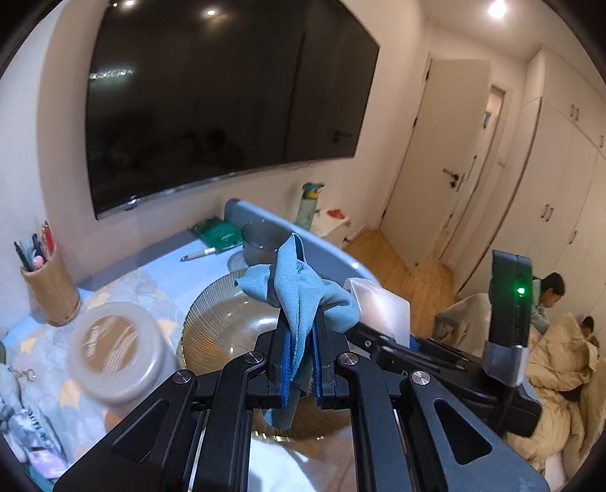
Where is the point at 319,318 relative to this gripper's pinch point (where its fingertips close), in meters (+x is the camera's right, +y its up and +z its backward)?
(0.010, 0.003, 0.023)

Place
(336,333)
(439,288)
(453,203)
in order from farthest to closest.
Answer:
(439,288) > (453,203) > (336,333)

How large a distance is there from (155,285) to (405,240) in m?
2.194

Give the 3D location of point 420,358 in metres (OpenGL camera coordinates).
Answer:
(0.073, -0.064, -0.115)

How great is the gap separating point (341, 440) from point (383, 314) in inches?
7.96

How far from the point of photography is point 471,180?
6.178 feet

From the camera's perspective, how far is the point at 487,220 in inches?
63.54

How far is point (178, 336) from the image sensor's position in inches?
11.92

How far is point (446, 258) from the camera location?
7.402ft

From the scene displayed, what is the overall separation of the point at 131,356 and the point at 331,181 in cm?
115.0

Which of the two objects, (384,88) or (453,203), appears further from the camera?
(453,203)

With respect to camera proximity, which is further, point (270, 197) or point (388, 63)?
point (388, 63)

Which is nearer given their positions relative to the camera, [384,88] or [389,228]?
[384,88]

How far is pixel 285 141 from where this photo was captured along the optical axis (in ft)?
1.756

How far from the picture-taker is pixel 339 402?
2.57 inches

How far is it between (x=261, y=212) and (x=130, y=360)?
0.455 m

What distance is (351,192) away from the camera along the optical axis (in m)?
1.459

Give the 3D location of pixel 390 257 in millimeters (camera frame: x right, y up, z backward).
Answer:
(875, -54, -2135)

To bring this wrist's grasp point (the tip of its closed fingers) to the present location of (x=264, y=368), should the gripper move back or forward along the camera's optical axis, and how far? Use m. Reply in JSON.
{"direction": "back", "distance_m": 0.054}

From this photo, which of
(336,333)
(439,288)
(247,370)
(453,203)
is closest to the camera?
(247,370)

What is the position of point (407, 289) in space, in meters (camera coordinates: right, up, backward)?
(0.890, -0.312, -1.759)

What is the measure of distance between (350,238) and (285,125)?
5.549 ft

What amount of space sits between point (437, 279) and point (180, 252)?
2.229 meters

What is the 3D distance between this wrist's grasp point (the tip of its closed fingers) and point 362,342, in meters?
0.058

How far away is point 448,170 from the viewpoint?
153.3 cm

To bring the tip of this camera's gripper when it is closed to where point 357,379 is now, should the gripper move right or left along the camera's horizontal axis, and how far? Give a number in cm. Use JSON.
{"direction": "right", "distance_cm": 1.9}

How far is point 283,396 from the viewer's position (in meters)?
0.066
